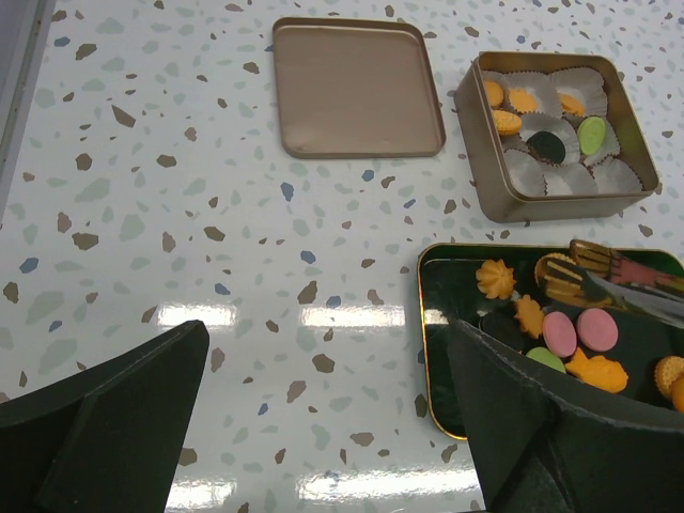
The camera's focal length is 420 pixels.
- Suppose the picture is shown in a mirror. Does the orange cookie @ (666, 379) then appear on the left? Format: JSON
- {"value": "yes"}
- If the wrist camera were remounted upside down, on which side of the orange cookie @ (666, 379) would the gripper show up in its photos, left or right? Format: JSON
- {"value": "right"}
